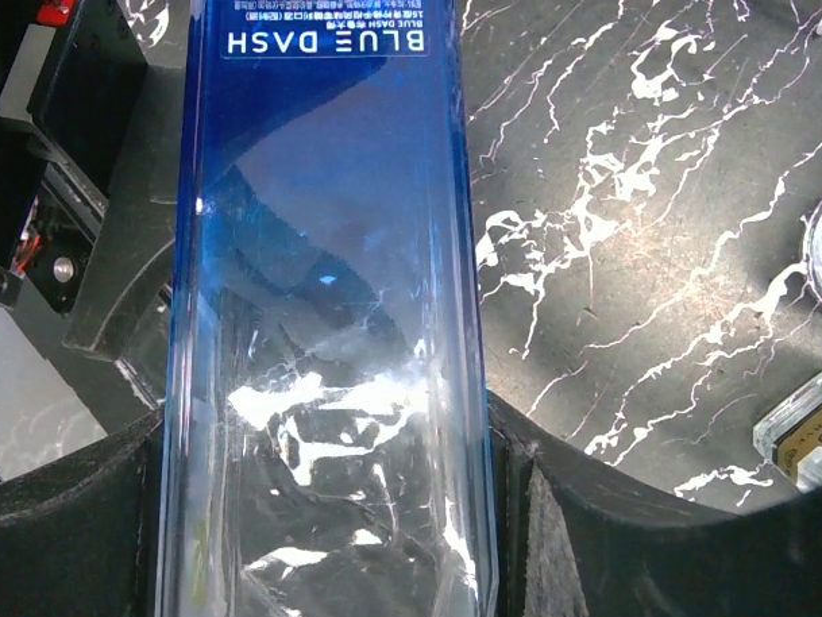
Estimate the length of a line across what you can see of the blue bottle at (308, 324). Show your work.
True span ≈ 5.6 cm
Edges: (173, 324), (478, 324)
Span in pixels = 478 − 173 = 305 px
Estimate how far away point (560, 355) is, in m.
0.355
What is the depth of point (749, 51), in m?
0.312
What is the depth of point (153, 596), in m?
0.095
